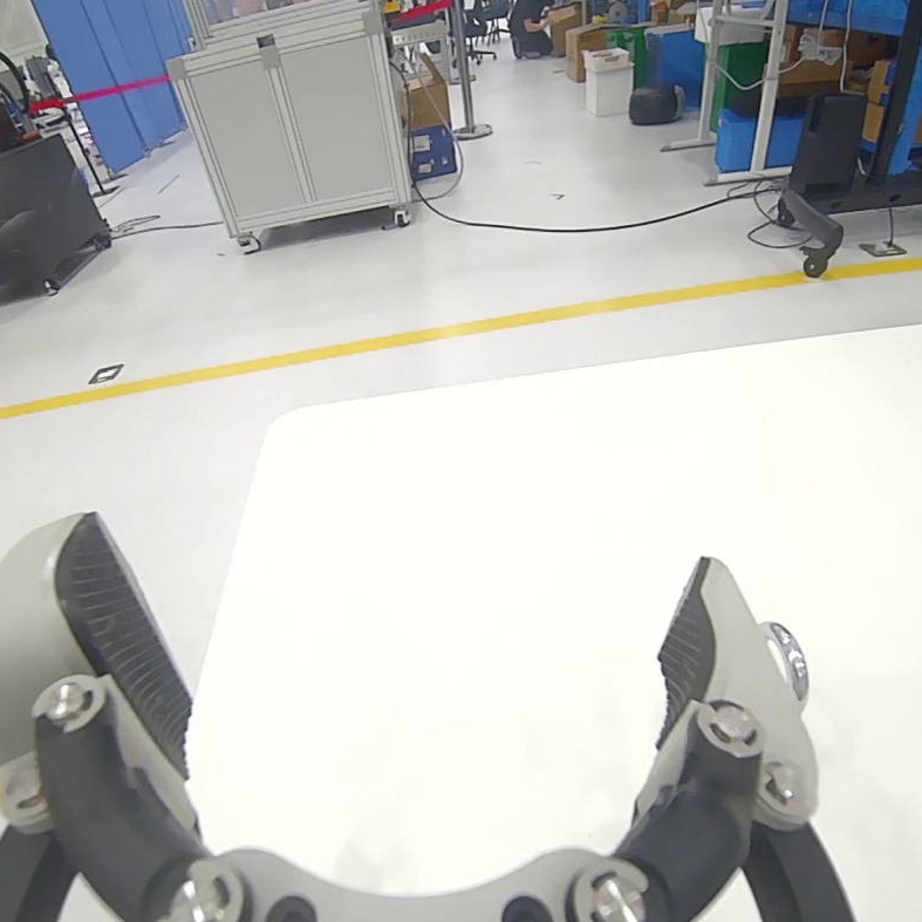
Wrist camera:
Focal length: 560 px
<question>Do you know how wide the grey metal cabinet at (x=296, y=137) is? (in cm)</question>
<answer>97.6 centimetres</answer>
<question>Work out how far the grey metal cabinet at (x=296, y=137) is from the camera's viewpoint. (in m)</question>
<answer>2.563 metres</answer>
